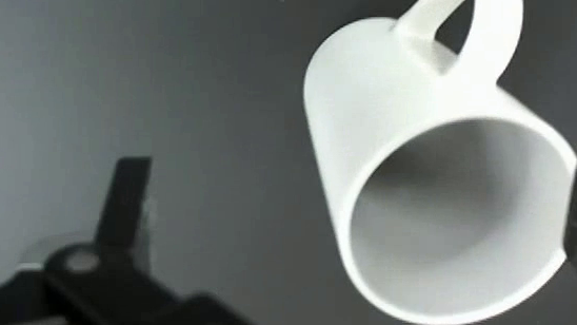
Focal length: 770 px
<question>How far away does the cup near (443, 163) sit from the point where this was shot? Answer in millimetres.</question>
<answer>Somewhere near 346 millimetres.</answer>
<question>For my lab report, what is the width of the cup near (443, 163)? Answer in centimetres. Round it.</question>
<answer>Maybe 8 centimetres.</answer>
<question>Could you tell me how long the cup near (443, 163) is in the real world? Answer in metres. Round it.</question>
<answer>Maybe 0.13 metres.</answer>
